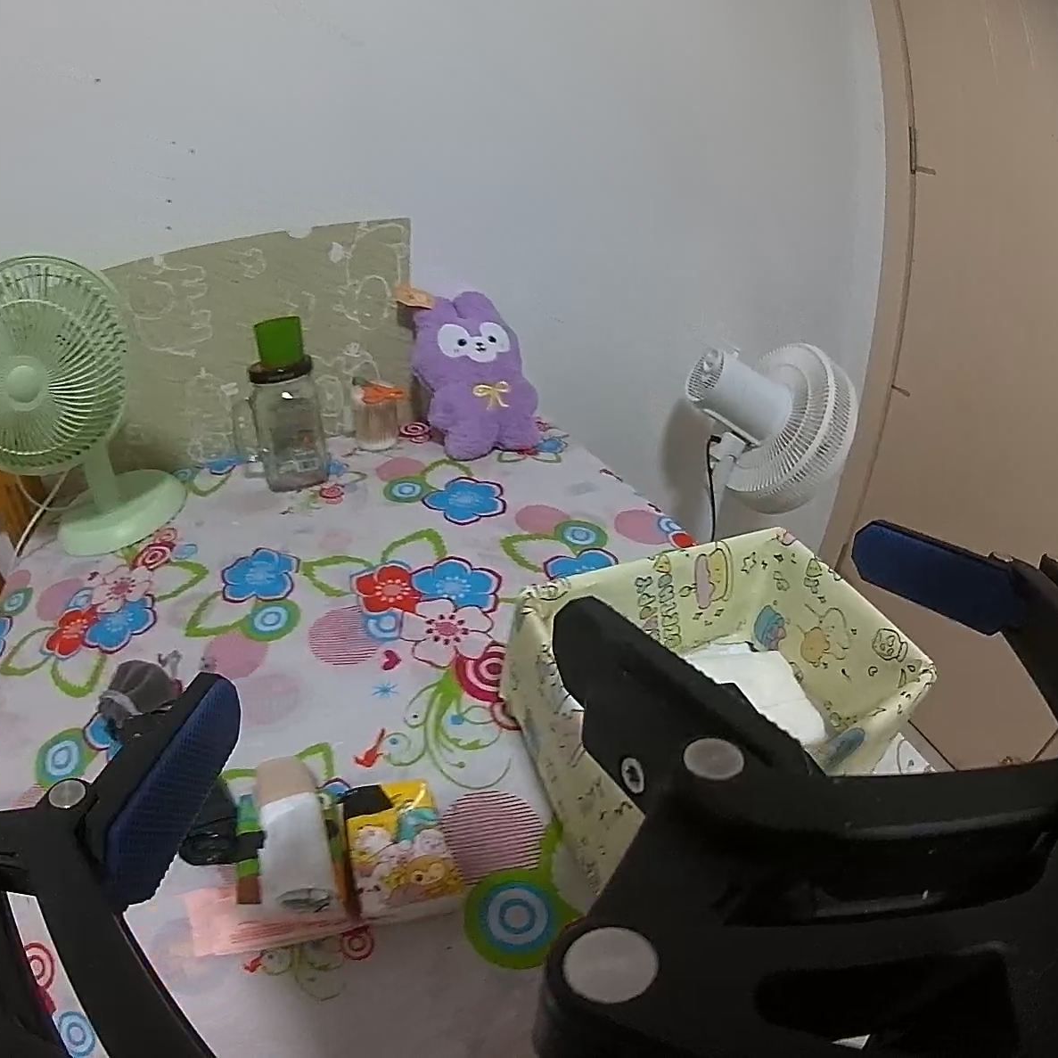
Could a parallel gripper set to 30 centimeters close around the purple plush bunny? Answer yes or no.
yes
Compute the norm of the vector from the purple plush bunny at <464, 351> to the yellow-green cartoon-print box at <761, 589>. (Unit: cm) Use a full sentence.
Taking depth into account, the purple plush bunny at <464, 351> and the yellow-green cartoon-print box at <761, 589> are 43.6 centimeters apart.
